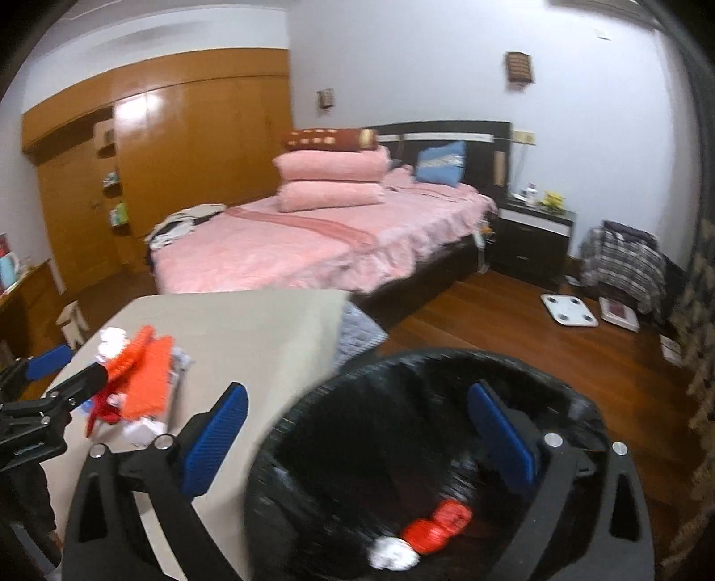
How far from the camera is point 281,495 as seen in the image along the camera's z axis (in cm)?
18.2

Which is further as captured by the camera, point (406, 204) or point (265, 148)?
point (265, 148)

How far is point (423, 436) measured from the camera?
0.312m

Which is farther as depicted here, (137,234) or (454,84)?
(137,234)

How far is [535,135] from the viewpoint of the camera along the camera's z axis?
1310 millimetres

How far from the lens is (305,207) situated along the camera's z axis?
4.592 ft

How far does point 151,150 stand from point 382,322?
3.067 m

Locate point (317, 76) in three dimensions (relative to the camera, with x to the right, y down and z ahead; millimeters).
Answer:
(-492, -2749, 2416)

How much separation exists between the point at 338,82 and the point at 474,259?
2471 mm

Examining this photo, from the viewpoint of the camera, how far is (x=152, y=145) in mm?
1975

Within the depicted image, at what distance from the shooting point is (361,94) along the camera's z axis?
2.176 m

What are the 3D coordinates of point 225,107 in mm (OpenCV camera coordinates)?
(-1594, -2374, 2361)

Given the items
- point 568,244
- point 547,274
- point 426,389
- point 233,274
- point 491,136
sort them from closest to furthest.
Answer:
point 426,389 → point 233,274 → point 568,244 → point 547,274 → point 491,136

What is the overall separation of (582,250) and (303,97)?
3.469 metres

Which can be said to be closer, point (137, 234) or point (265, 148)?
point (137, 234)

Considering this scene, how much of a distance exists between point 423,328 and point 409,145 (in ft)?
5.561

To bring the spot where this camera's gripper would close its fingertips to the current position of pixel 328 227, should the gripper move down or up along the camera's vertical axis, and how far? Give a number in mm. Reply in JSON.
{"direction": "up", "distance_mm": 355}

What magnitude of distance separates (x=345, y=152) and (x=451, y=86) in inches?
49.03

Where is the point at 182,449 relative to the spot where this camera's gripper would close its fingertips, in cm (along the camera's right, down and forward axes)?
(-5.7, 0.9, -6.4)

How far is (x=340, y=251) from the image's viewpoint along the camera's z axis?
0.914m

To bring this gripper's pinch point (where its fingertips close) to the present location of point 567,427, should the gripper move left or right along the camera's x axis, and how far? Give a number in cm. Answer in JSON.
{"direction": "right", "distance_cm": 20.6}

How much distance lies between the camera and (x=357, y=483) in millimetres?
275

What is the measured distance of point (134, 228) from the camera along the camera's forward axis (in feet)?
7.234

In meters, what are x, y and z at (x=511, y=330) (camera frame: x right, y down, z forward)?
(0.714, 0.117, 1.134)

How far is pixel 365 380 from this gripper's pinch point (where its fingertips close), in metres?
0.181

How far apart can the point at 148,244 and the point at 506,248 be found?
2336 mm

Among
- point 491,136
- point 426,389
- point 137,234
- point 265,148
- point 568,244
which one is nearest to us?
point 426,389
